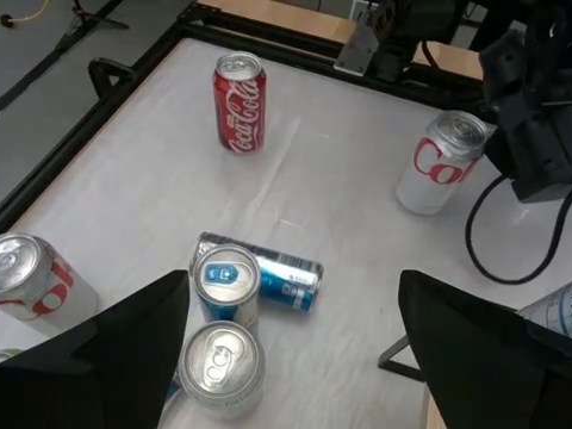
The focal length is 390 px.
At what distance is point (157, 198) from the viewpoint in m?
0.485

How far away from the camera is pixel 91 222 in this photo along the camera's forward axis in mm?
458

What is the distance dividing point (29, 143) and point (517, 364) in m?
1.965

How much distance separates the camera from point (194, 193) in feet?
1.616

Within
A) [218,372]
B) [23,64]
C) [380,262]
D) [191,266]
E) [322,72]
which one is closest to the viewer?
[218,372]

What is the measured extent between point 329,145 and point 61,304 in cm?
38.9

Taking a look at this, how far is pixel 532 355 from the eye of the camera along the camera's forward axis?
6.3 centimetres

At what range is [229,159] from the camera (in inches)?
20.78

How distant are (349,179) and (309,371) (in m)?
0.254

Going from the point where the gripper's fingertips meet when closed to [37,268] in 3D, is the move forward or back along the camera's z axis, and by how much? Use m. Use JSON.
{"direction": "forward", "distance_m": 0.184}

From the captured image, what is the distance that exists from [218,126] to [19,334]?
1.088 feet

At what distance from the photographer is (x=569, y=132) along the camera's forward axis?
342 mm

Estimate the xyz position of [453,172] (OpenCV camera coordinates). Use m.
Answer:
(0.178, -0.045, 0.426)

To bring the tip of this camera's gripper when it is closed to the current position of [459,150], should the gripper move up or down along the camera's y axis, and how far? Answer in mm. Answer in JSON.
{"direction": "up", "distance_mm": 85}

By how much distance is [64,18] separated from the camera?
2115 mm

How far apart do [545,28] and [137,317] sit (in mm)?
385

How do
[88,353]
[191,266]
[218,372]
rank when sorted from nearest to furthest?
[88,353]
[218,372]
[191,266]

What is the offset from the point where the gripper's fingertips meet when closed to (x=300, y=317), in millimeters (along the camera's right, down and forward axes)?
(14, 91, 308)

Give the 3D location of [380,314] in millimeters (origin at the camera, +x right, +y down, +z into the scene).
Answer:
(102, 109, 428)

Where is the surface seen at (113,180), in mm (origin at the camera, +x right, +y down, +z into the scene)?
(-228, -45, 494)

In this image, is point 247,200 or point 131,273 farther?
point 247,200

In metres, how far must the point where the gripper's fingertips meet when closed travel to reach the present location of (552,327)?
0.120

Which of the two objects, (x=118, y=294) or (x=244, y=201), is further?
(x=244, y=201)

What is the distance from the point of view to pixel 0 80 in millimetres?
1811

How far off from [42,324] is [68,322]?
0.024 m

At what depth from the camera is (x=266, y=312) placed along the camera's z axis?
41.7 cm
